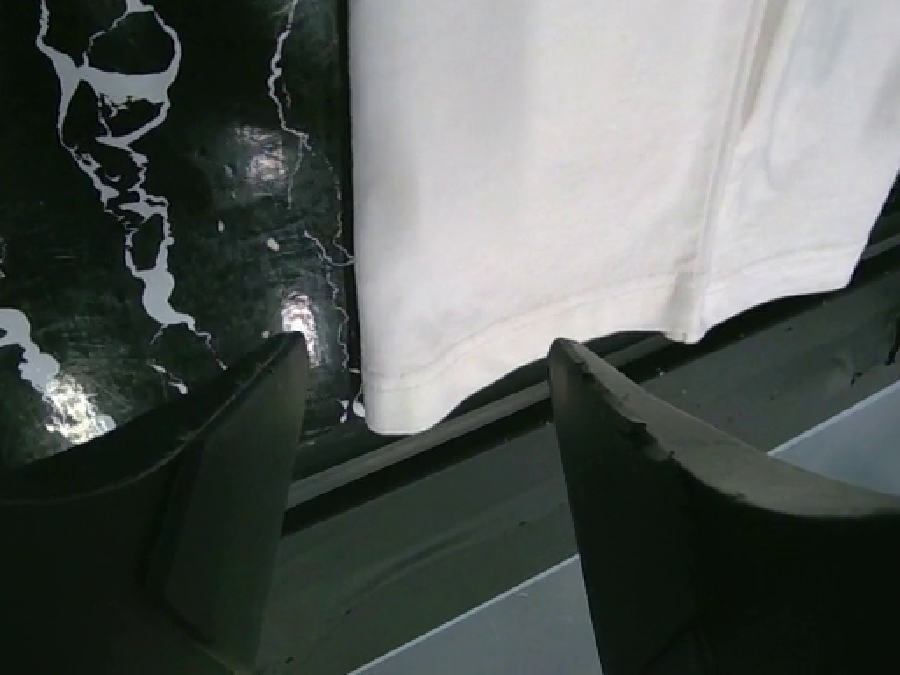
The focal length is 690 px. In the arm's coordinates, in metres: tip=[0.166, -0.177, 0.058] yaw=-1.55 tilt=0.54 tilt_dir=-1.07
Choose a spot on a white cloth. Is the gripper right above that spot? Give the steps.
White cloth: pixel (650, 56)
Where the gripper would land: (337, 229)
Error right in the picture ≈ 0.099 m
Error up in the picture ≈ 0.035 m
Picture right, in the arm's axes = (cos(yaw), sin(yaw)) = (cos(-1.55), sin(-1.55)) = (0.021, -1.000)
Picture up, in the arm's axes = (-sin(yaw), cos(yaw)) = (1.000, 0.021)
Move = error right * picture right + error up * picture up = 0.099 * (0.021, -1.000) + 0.035 * (1.000, 0.021) = (0.037, -0.098) m
Goal = tip + move = (0.166, -0.177) + (0.037, -0.098) = (0.203, -0.275) m
Length of the move = sqrt(0.037^2 + (-0.098)^2) = 0.105 m
Lined up (within 0.02 m)? 0.105 >= 0.02, so no
